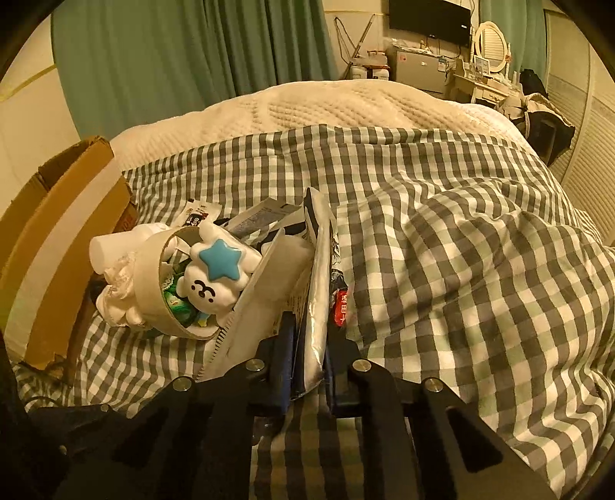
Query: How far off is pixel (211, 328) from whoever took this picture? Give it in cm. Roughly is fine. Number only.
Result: 17
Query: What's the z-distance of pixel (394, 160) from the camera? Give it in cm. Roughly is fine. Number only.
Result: 23
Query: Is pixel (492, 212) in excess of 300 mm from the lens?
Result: No.
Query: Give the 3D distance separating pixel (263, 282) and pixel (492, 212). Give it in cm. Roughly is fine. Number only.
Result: 17
